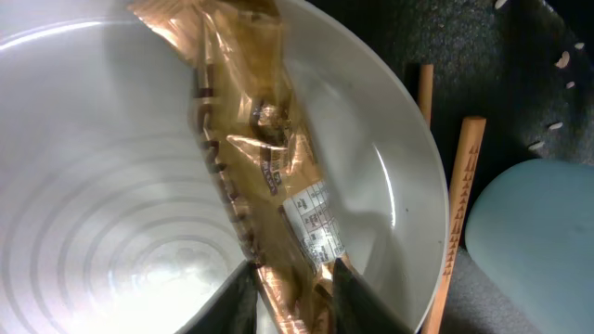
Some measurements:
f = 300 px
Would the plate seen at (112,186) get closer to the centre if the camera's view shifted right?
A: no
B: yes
A

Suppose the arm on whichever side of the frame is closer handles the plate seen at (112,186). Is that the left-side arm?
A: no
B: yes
B

